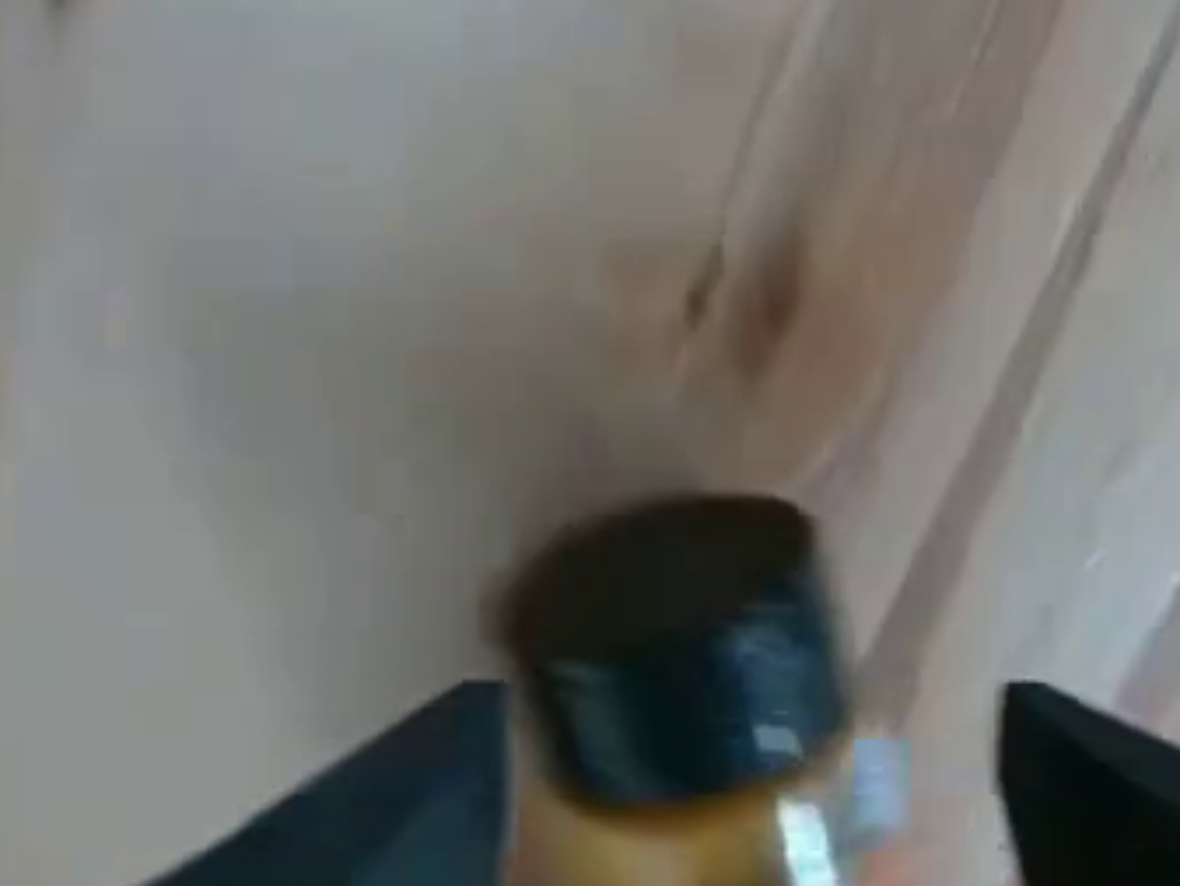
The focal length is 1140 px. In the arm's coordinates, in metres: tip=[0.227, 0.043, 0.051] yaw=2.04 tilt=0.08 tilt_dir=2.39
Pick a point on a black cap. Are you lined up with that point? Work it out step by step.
Black cap: pixel (674, 649)
Going straight down, the gripper lands at: (745, 681)
Error right in the picture: about -0.008 m
Error up in the picture: about 0.003 m
Picture right, in the arm's axes = (cos(yaw), sin(yaw)) = (cos(2.04), sin(2.04)) = (-0.452, 0.892)
Picture up, in the arm's axes = (-sin(yaw), cos(yaw)) = (-0.892, -0.452)
Move = error right * picture right + error up * picture up = -0.008 * (-0.452, 0.892) + 0.003 * (-0.892, -0.452) = (0.001, -0.008) m
New position = tip + move = (0.227, 0.043) + (0.001, -0.008) = (0.228, 0.035) m
Length of the move = sqrt(0.001^2 + (-0.008)^2) = 0.008 m
Lined up (within 0.02 m)? 0.008 < 0.02, so yes
